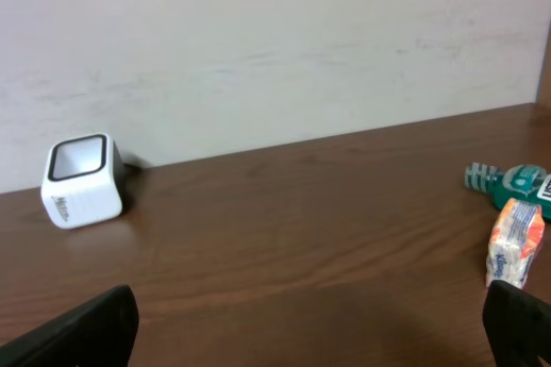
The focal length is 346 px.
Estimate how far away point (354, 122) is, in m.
0.623
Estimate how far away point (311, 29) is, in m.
0.534
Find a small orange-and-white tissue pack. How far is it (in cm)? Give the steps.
Position in the image: (515, 244)
Edge pixels: (489, 239), (538, 251)
Size in pixels = sqrt((538 - 489)^2 + (251 - 239)^2) = 50 px
Physical size ≈ 4.0 cm
Distance = focal length * physical size / size in pixels = 346 * 4.0 / 50 = 27.7 cm
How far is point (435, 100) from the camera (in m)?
0.631
